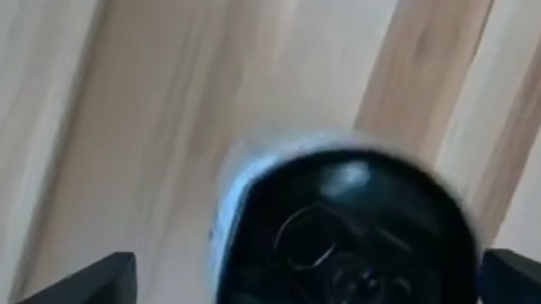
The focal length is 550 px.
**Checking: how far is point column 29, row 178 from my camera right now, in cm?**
21.1

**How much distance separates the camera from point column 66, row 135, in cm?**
25.4

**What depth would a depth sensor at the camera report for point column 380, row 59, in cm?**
26.1

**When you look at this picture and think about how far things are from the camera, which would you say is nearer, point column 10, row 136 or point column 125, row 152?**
point column 10, row 136

